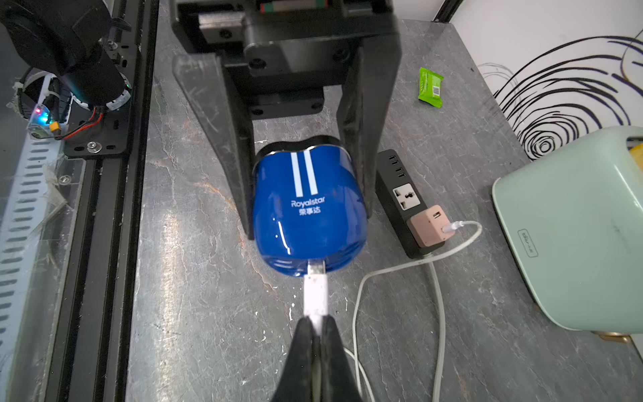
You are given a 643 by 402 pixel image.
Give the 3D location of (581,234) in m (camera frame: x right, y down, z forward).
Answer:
(0.330, 0.040, 0.278)

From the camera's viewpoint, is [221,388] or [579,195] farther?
[579,195]

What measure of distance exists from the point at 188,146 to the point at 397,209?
0.32 meters

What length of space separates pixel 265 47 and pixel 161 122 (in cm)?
32.7

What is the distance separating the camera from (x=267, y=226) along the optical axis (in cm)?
9.7

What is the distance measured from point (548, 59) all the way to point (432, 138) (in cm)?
28.3

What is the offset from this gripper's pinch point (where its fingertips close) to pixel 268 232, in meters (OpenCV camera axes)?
(-0.021, -0.038, 0.001)

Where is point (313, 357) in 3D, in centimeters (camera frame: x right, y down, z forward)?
(0.0, 4.8, 7.4)

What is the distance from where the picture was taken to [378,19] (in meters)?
0.10

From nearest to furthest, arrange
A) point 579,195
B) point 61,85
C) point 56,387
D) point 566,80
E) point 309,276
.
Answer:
1. point 309,276
2. point 56,387
3. point 579,195
4. point 61,85
5. point 566,80

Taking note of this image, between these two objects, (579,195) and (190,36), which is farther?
(579,195)

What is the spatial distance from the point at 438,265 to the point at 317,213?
32.0cm

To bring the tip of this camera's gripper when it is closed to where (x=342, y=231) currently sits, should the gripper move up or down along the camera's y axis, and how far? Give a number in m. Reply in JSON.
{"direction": "up", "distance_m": 0.038}

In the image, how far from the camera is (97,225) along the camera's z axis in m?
0.27

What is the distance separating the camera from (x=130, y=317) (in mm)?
252

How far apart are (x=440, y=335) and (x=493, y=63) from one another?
597 millimetres

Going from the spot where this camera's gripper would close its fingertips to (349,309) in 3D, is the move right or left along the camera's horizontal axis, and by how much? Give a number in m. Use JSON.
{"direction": "right", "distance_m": 0.045}

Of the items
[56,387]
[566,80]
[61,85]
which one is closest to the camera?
[56,387]

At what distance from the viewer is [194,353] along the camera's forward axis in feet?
0.81

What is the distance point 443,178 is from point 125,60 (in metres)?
0.56

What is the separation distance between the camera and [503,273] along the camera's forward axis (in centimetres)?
35.6

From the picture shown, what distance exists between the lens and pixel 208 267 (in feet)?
0.92

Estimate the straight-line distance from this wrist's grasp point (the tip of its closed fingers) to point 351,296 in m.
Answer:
0.22

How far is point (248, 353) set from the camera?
25.6 cm

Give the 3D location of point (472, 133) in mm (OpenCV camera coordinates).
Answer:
(323, -128, 462)

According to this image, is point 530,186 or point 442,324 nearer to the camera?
point 442,324

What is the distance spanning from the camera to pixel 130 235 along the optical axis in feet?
0.91
